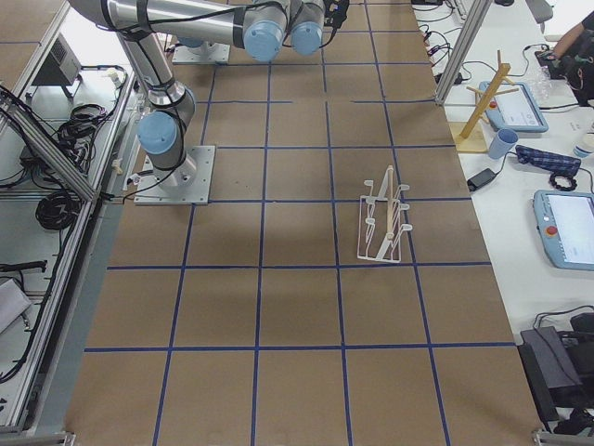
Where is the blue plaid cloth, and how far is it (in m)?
(554, 164), 1.307 m
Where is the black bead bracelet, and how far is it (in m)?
(552, 177), 1.308 m
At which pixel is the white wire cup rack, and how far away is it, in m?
(380, 219), 1.138 m
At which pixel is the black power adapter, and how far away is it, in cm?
(484, 177), 129.3 cm
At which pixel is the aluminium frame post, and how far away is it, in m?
(475, 19), 1.102 m
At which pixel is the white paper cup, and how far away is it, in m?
(584, 146), 1.308 m
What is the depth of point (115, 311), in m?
1.000
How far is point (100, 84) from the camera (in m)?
2.443
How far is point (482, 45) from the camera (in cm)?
172.9
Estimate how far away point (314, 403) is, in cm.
87.5
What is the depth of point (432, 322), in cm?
97.4
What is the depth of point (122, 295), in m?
1.022
